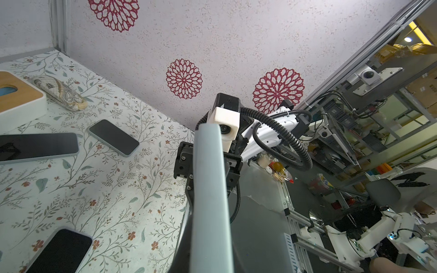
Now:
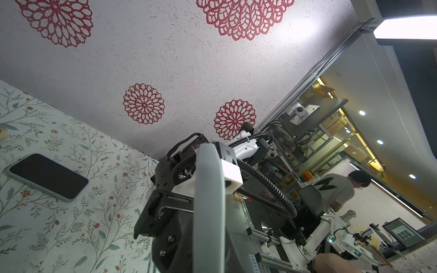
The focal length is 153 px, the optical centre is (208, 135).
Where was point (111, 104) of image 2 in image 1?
[157, 80]
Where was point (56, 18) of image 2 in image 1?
[113, 7]
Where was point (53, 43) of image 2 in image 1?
[112, 30]
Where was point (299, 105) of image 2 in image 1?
[368, 69]
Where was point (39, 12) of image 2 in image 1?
[101, 4]
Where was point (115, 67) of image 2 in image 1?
[159, 45]
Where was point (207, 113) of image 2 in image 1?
[245, 86]
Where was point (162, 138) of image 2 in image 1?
[201, 112]
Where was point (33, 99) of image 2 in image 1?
[102, 79]
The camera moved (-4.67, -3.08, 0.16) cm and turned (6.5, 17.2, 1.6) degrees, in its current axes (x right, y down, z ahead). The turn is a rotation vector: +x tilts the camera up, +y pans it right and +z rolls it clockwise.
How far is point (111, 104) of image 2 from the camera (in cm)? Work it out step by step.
In image 1: (157, 80)
Lens distortion: small
With the camera's turn undone = (157, 80) rotated by (-6.5, -17.2, -1.6) degrees = (100, 94)
Shift in x = 100 − 111 = -11 px
Pixels from centre = 100 − 208 = -108 px
Depth = (focal length × move right − pixels from centre × move ahead) / shift = (153 × (-4.67) − (-108) × 0.16) / (-11) = (-714.51 − (-17.28)) / (-11) = -697.23 / (-11) = 63.4 cm
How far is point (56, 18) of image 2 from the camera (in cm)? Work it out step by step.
In image 1: (113, 7)
Lens distortion: small, but non-square pixels can throw off triangulation
Estimated depth ≈ 49.3 cm
